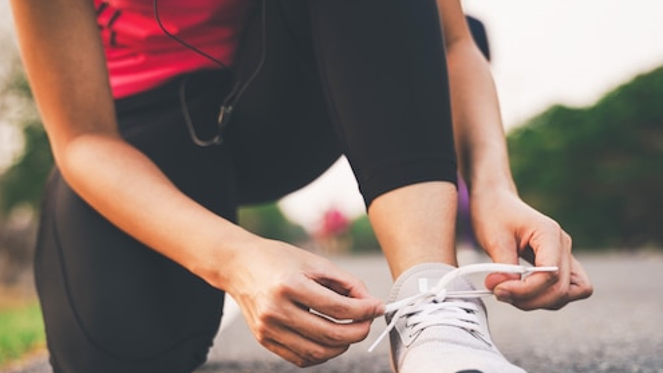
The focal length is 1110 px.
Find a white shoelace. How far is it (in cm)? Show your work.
Position in the image: (441, 295)
Opposite edges: (369, 348), (556, 267)
Apparent size = √((556 − 369)² + (348 − 267)²) = 204 px
Physical size ≈ 14.6 cm
Distance = focal length × physical size ÷ apparent size = 1110 × 14.6 ÷ 204 = 79.4 cm
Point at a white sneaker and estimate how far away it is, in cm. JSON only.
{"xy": [453, 356], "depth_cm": 75.1}
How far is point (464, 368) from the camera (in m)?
0.732
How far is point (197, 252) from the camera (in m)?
0.820
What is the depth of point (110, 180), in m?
0.868
